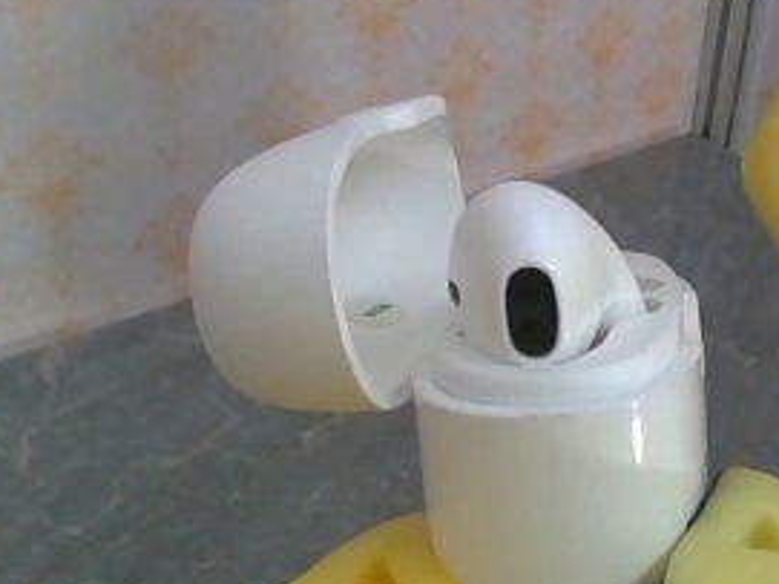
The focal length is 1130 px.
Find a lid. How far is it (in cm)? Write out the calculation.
Pixel: (320, 243)
Endpoints: (305, 135), (359, 409)
Apparent size = sqrt((359 - 305)^2 + (409 - 135)^2) = 279 px
True size ≈ 2.0 cm
Distance = focal length * true size / apparent size = 1130 * 2.0 / 279 = 8.1 cm
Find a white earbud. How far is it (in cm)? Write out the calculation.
Pixel: (544, 277)
Endpoints: (475, 200), (583, 350)
Apparent size = sqrt((583 - 475)^2 + (350 - 200)^2) = 185 px
True size ≈ 1.3 cm
Distance = focal length * true size / apparent size = 1130 * 1.3 / 185 = 7.9 cm
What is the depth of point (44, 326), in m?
0.651
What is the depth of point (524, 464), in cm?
7.2
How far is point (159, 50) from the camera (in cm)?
63.9
